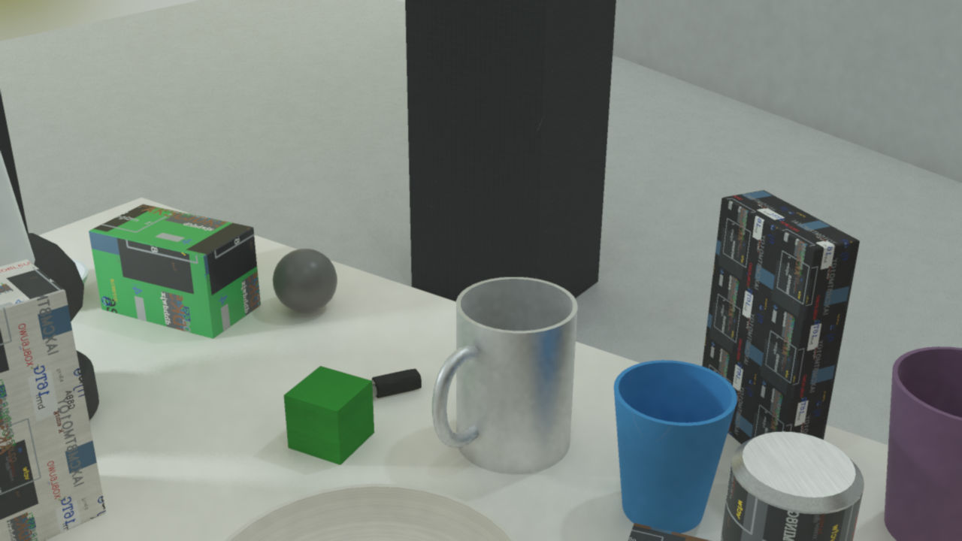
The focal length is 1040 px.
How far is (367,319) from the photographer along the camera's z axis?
0.916 m

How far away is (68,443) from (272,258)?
409 mm

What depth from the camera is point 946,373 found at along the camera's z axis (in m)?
0.663

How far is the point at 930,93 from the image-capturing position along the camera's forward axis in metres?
3.496

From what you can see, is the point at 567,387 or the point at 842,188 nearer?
the point at 567,387

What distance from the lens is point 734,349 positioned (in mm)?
736

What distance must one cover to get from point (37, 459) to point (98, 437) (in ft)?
0.405

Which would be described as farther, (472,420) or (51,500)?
(472,420)

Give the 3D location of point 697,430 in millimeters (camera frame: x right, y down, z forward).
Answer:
(128, 95, 615)

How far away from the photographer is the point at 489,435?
707 mm

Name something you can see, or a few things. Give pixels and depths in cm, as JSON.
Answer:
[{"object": "cube", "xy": [329, 414], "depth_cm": 70.9}, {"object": "box", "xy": [778, 313], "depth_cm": 68.4}]

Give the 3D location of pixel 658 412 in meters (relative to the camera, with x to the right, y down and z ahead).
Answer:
(0.118, 0.094, 0.688)

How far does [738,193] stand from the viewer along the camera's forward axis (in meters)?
3.358

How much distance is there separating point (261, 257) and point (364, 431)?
340 millimetres

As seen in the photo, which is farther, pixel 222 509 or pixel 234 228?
pixel 234 228

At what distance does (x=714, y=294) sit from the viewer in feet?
2.453

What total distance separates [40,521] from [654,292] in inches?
86.42

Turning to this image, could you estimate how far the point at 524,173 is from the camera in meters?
2.377
